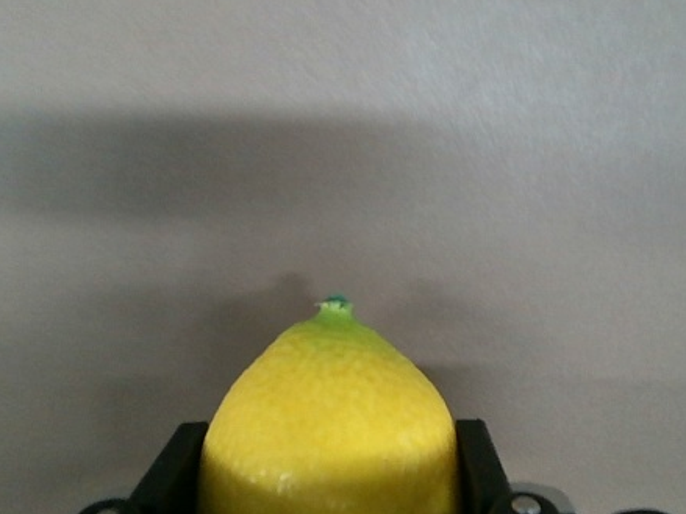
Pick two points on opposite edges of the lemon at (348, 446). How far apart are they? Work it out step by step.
Actual size ≈ 5.4 cm
Edge pixels: (203, 446), (455, 446)
Apparent size = 455 − 203 = 252 px
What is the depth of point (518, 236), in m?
0.170
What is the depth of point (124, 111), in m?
0.163
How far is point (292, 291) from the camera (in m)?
0.172
